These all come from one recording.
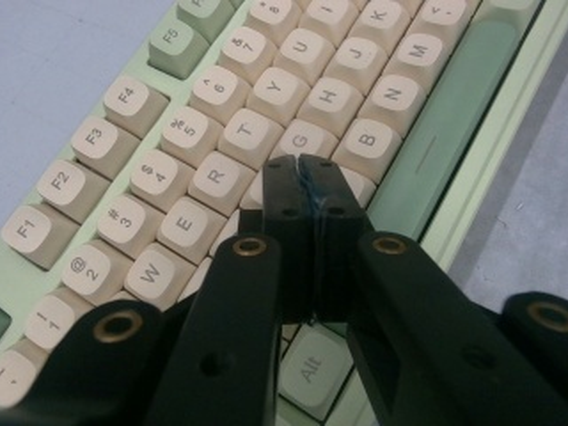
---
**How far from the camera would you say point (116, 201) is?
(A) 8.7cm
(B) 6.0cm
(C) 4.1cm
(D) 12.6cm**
D

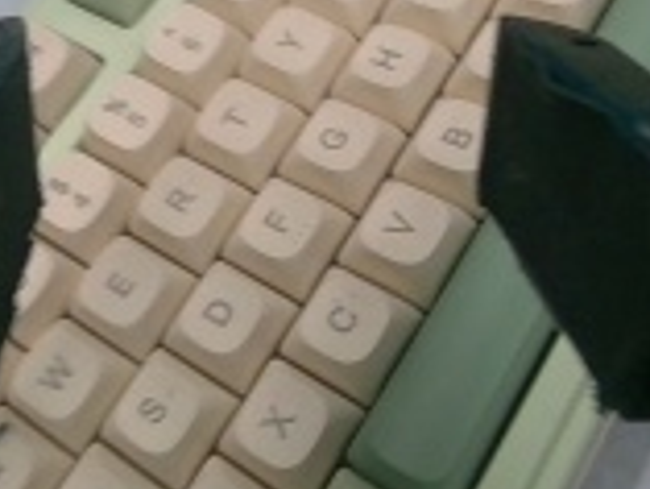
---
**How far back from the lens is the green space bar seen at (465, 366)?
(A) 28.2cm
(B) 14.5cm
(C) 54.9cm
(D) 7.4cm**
B

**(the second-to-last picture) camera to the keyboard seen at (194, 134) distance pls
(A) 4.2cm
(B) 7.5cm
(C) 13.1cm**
C

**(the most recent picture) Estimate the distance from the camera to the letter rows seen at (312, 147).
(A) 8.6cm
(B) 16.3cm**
B

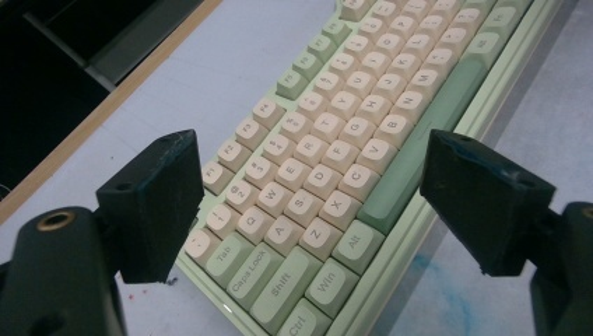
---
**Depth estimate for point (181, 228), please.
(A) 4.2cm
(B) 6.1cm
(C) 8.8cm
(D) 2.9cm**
C

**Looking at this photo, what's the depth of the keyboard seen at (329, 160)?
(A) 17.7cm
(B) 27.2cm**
A

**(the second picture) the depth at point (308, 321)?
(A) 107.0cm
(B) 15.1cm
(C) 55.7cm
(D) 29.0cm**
B

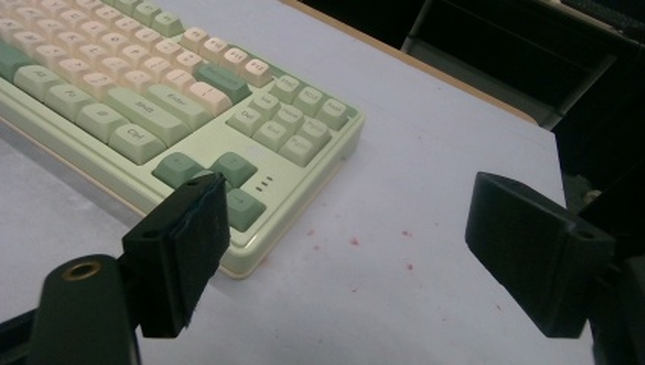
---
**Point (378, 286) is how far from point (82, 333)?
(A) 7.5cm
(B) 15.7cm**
B

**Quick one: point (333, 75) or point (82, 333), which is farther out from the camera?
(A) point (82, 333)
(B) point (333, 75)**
B

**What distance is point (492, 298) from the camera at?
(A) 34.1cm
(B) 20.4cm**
B

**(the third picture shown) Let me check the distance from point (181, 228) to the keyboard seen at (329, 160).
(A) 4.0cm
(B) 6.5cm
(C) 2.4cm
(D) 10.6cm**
D

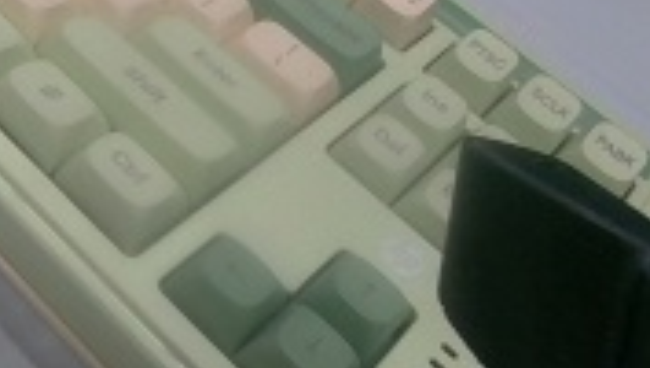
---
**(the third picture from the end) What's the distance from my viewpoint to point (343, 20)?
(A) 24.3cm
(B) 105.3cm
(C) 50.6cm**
A

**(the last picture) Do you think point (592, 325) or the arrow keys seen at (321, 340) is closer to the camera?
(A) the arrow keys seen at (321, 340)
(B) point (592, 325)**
B

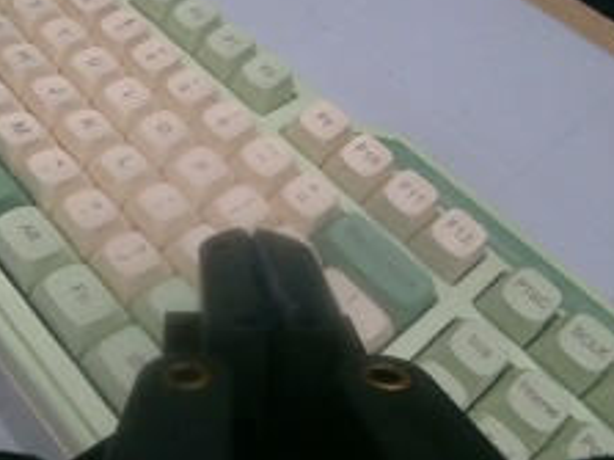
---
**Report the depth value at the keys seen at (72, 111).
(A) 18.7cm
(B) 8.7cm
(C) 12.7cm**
A

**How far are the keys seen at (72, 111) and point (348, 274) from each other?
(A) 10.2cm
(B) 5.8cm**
A

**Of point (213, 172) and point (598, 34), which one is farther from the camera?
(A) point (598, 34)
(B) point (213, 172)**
A

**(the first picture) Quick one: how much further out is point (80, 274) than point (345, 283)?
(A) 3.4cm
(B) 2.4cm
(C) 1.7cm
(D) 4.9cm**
A

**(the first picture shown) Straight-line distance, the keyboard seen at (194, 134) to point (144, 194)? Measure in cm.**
2.6cm

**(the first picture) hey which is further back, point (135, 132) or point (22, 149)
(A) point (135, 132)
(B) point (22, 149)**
B

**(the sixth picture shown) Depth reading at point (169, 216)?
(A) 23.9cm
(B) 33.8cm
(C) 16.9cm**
C

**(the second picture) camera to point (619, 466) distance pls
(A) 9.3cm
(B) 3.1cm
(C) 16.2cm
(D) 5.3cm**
C

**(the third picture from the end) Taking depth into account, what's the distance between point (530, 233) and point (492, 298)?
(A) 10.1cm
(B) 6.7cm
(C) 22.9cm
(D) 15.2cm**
D

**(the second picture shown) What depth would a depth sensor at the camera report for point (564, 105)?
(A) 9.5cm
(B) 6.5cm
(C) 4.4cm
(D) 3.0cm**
A

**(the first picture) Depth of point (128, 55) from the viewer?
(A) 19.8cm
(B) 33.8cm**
A

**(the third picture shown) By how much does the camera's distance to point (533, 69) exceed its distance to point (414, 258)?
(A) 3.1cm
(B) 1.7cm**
A

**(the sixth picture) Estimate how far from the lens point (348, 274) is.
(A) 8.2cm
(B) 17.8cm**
B

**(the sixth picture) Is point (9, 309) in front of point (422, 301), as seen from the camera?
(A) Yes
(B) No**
A

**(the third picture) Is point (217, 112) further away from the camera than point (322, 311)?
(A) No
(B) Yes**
B

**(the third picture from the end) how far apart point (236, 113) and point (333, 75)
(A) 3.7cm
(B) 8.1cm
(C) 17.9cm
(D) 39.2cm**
C

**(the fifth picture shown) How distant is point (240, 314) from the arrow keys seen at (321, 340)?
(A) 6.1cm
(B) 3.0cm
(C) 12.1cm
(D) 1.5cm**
D

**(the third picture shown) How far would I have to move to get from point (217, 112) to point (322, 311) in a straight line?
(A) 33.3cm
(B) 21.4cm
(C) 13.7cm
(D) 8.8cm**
B

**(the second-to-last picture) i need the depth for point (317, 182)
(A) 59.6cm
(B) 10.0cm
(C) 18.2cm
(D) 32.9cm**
C

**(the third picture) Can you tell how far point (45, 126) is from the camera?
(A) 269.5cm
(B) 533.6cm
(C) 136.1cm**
C

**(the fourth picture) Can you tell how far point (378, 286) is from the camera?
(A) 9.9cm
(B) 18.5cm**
B

